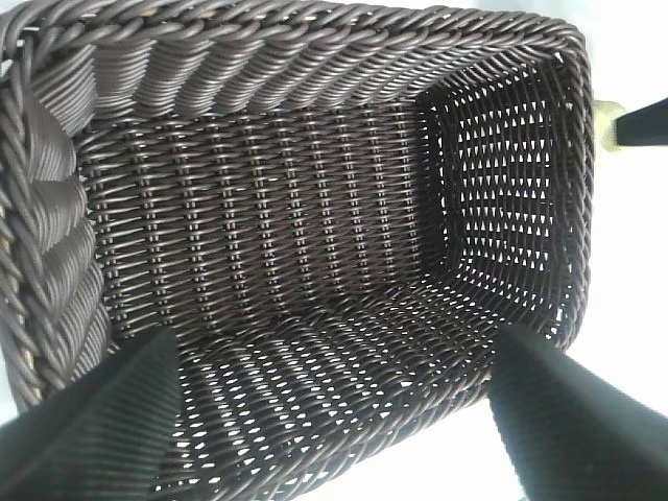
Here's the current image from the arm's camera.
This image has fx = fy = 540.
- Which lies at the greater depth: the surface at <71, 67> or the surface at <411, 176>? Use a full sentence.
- As for the surface at <71, 67> and the surface at <411, 176>, the farther away is the surface at <411, 176>.
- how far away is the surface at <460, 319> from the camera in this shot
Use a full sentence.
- The camera sees the surface at <460, 319> at a depth of 33.5 cm.
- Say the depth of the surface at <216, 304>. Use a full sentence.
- The depth at the surface at <216, 304> is 30.1 cm.
